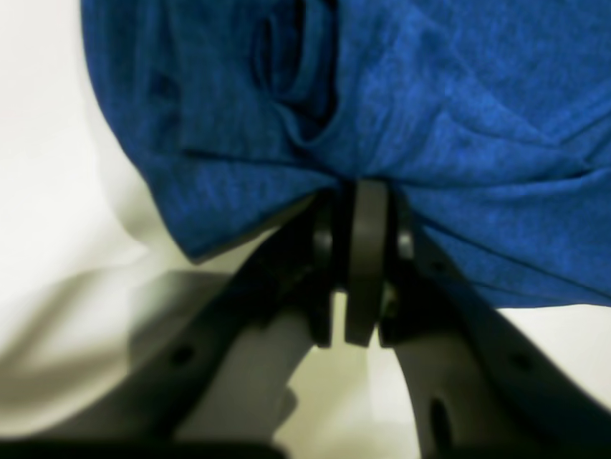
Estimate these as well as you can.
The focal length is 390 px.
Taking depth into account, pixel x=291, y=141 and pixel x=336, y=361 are 7 cm apart.
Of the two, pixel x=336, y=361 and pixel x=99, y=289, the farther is pixel x=336, y=361.
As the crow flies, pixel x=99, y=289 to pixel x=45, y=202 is 2 cm.
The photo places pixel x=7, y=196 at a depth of 9 cm.
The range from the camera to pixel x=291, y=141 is 11 cm.
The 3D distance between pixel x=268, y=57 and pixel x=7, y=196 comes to 7 cm.
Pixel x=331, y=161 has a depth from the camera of 11 cm.
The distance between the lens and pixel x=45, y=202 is 10 cm.
